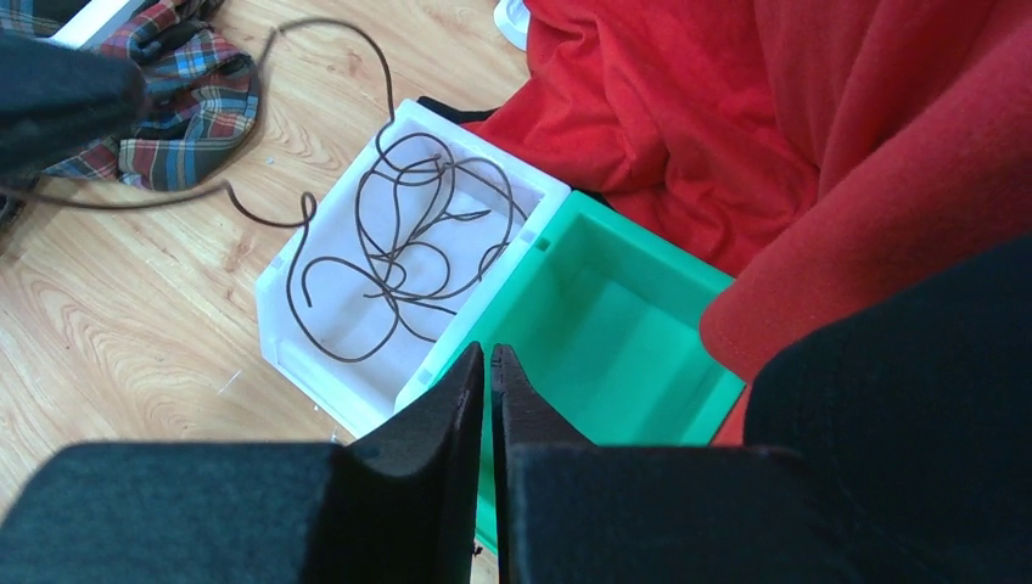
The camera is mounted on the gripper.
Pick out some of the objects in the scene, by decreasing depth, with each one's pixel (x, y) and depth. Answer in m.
green plastic bin: [603, 313]; 0.332 m
red cloth: [571, 73]; 0.315 m
white plastic object: [362, 396]; 0.305 m

